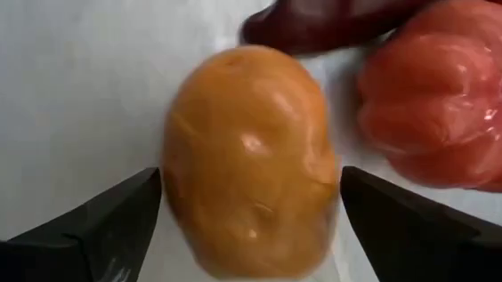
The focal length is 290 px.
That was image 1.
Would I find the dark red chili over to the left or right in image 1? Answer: right
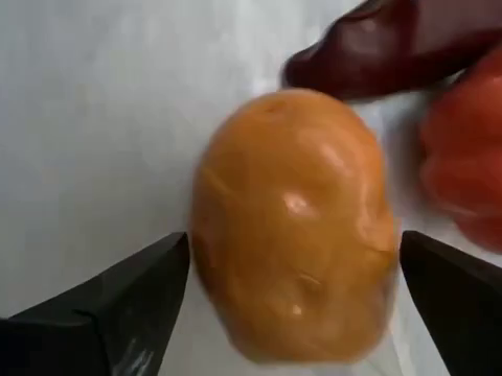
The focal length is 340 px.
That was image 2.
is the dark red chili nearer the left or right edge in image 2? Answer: right
